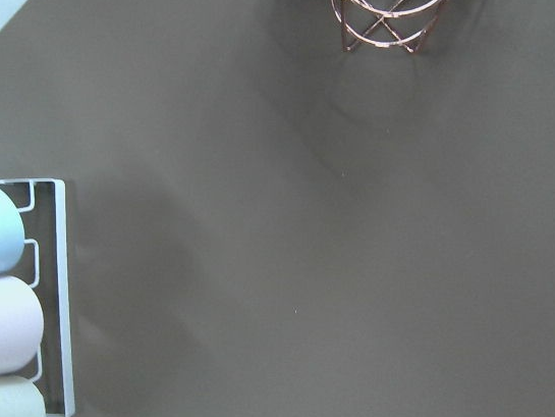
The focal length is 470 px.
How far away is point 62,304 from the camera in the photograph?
17.10 inches

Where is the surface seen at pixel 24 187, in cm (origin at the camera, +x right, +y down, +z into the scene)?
(-23.2, -2.0, 43.4)

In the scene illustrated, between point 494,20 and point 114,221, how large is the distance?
0.370 meters

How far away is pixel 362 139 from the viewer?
40.4cm

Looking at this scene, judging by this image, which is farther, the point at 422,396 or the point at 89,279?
the point at 89,279

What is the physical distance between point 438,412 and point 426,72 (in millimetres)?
287

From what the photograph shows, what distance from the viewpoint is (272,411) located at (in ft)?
1.372

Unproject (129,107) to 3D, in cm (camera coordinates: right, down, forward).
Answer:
(-13.3, -9.1, 42.5)

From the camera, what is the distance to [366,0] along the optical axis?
0.399 m

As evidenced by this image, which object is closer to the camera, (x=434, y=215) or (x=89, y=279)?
(x=434, y=215)

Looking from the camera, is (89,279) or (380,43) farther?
(89,279)

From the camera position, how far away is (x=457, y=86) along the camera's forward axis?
0.395 metres

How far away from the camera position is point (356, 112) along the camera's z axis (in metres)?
0.404

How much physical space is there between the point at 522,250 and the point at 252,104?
25.9cm

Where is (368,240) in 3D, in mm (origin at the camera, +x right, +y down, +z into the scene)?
(78, 27, 406)

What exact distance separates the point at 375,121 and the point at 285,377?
23.5 centimetres

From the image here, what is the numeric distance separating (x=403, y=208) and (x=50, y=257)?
0.320 metres

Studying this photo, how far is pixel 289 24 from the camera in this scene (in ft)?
1.337

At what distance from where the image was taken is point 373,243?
40.5cm

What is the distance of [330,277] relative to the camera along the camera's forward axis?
0.410m

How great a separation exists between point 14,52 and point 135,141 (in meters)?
0.143
